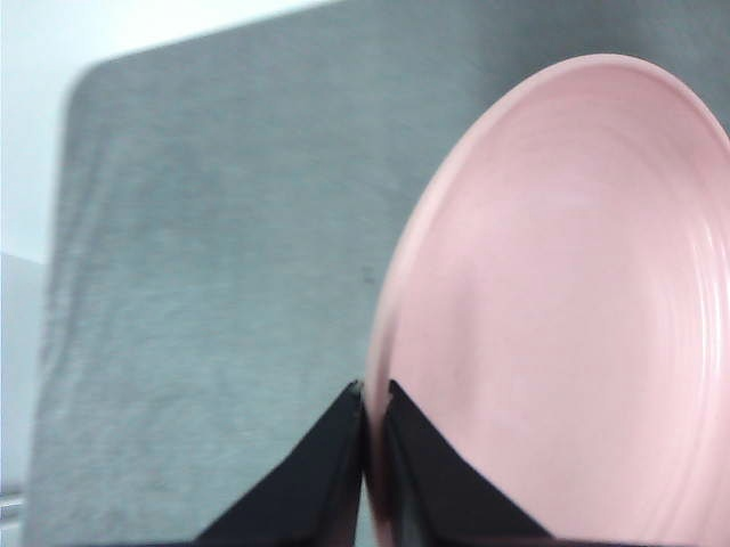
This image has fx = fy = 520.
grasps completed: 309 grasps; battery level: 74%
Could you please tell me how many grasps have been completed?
309 grasps have been completed.

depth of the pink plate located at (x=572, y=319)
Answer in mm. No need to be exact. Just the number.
190

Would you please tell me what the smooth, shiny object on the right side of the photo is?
A pink plate

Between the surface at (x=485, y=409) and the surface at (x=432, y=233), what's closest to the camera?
surface at (x=432, y=233)

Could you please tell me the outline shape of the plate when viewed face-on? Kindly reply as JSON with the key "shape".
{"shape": "round"}

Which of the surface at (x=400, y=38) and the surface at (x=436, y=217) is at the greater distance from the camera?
surface at (x=400, y=38)

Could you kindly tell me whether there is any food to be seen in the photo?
No, there is no food to be seen in the photo.

